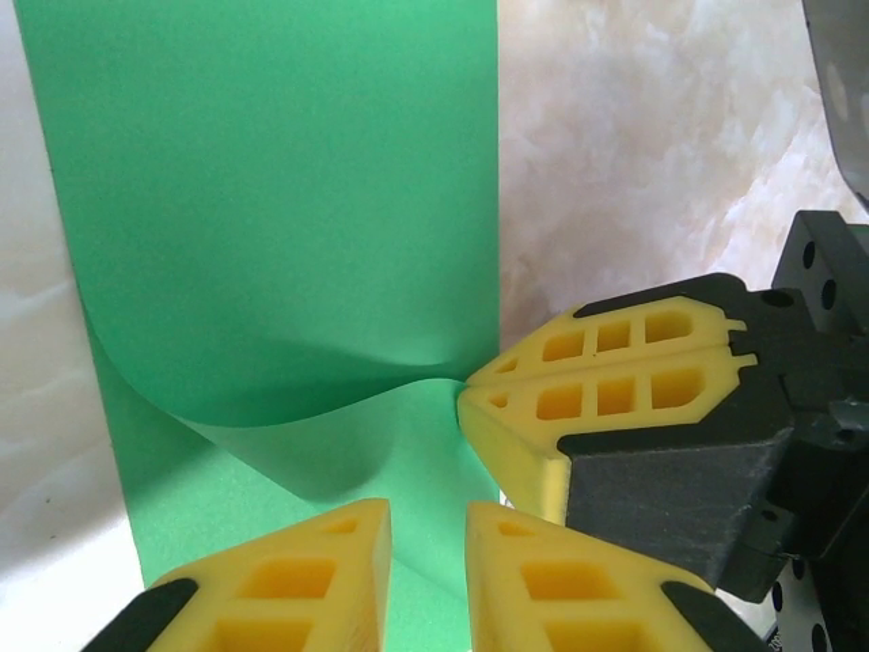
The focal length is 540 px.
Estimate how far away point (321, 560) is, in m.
0.07
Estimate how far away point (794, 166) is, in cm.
24.6
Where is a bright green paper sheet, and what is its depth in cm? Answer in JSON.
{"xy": [276, 166], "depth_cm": 10.4}
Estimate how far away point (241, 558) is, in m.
0.07
